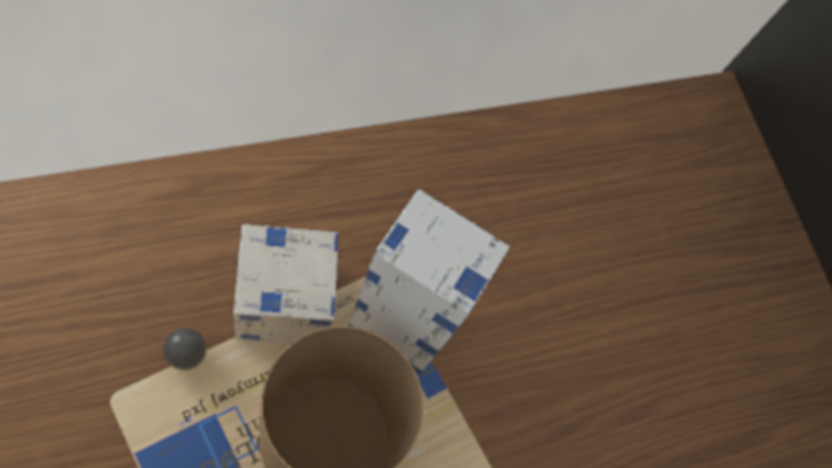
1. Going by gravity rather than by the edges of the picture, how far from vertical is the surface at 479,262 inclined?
90 degrees.
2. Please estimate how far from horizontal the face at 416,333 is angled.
90 degrees.
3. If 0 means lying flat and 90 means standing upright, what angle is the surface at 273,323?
89 degrees.
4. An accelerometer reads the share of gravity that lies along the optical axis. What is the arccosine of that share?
26 degrees.
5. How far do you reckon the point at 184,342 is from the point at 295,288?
5 inches.
